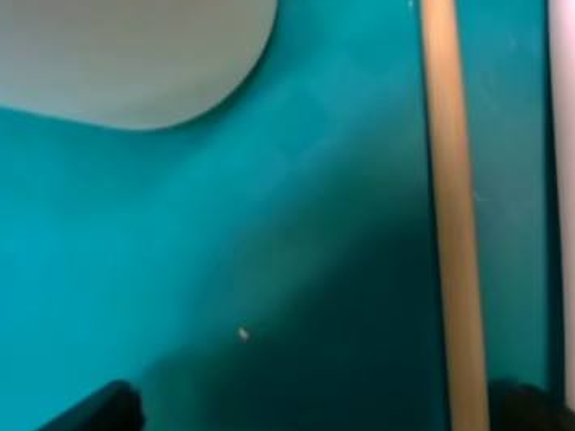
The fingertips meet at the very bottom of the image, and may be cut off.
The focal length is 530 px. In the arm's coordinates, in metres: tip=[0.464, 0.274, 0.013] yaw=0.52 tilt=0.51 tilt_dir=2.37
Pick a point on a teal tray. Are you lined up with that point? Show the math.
Teal tray: pixel (49, 258)
Where the gripper would land: (328, 392)
Error right in the image ≈ -0.066 m
Error up in the image ≈ 0.027 m
Image right, in the arm's axes = (cos(yaw), sin(yaw)) = (cos(0.52), sin(0.52)) = (0.868, 0.497)
Image up, in the arm's axes = (-sin(yaw), cos(yaw)) = (-0.497, 0.868)
Move = error right × image right + error up × image up = -0.066 × (0.868, 0.497) + 0.027 × (-0.497, 0.868) = (-0.071, -0.009) m
New position = tip + move = (0.464, 0.274) + (-0.071, -0.009) = (0.393, 0.265) m
Distance to move = √((-0.071)² + (-0.009)²) = 0.072 m
Lined up (within 0.02 m)? 0.072 ≥ 0.02, so no
